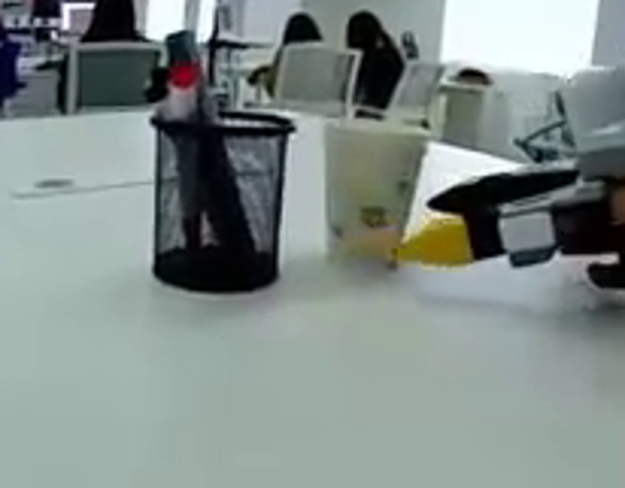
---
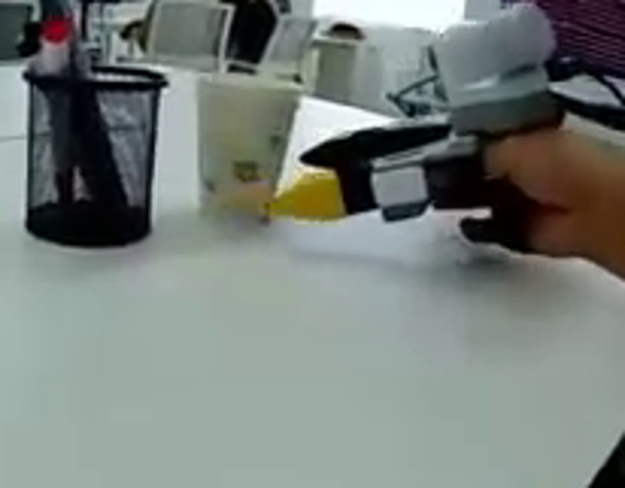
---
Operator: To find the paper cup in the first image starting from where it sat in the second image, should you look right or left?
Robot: right
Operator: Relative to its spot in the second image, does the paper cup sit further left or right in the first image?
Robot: right
